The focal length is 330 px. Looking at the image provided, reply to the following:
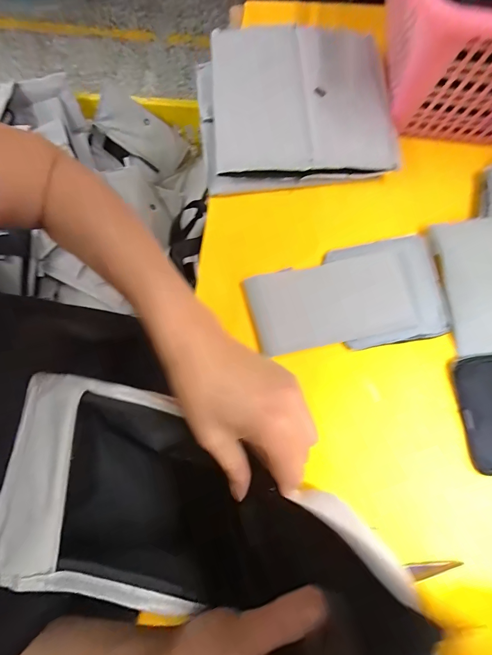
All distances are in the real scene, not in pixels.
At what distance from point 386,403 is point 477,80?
365mm

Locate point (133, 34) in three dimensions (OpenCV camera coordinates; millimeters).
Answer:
(-467, -1214, 1369)

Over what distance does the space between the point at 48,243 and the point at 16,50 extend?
3.929 ft

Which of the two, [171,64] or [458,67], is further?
[171,64]

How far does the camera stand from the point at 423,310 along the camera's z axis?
15.47 inches

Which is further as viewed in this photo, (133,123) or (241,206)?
(133,123)

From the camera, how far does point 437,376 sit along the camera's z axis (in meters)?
0.379

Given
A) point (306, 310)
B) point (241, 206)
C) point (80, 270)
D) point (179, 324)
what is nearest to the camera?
point (179, 324)

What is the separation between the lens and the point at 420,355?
1.257ft

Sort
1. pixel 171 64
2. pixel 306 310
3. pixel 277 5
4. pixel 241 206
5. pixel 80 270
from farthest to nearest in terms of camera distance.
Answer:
pixel 171 64, pixel 80 270, pixel 277 5, pixel 241 206, pixel 306 310

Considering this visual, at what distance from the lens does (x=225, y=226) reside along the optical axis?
44.4 centimetres

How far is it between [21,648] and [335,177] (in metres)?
0.543

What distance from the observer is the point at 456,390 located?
0.374 metres

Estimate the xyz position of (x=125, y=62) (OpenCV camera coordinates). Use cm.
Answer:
(-48.9, -107.7, 134.0)

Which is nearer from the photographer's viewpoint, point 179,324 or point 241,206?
point 179,324

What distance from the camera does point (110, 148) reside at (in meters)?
0.847

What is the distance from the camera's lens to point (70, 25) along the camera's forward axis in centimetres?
134.4

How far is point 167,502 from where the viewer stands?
318 millimetres

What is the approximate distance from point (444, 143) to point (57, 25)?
175.0 cm

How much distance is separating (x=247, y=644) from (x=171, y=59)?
68.27 inches

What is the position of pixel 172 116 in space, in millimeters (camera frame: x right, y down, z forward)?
(-182, -523, 817)

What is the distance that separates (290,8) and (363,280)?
0.454 meters

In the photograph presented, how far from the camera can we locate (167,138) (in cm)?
85.1
